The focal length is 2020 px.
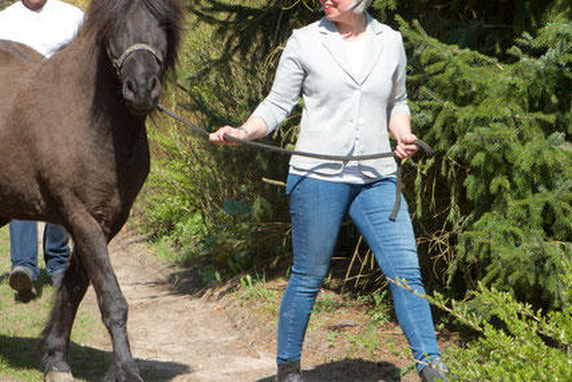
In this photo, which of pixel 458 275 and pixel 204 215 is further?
pixel 204 215

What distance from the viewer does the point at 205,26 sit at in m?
22.5

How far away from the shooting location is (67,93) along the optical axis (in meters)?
11.1

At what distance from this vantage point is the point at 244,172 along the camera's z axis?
1695 centimetres

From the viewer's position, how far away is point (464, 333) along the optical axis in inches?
517

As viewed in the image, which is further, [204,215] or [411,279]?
[204,215]

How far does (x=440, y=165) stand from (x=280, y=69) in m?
2.97

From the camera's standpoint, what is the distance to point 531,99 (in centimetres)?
1155

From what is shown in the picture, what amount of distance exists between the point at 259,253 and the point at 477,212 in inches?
214

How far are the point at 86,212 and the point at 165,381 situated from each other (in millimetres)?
1567

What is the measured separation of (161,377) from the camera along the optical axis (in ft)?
40.1

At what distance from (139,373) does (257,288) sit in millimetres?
4591

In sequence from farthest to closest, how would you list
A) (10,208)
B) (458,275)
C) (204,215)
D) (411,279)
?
(204,215), (458,275), (10,208), (411,279)

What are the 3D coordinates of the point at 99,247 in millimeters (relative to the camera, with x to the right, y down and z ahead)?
(-993, 300, 10781)

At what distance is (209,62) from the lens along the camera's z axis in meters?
16.2

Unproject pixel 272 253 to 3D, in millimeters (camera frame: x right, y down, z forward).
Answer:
(-115, 541, 17389)

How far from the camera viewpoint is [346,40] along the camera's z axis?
394 inches

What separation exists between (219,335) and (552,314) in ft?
29.0

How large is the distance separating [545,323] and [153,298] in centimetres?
1157

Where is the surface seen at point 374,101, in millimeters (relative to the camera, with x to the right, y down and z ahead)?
(434, -441, 9927)

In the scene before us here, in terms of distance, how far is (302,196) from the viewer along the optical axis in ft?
32.9

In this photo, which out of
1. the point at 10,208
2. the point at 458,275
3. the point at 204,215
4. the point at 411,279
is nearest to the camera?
the point at 411,279

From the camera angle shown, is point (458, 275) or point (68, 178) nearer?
point (68, 178)
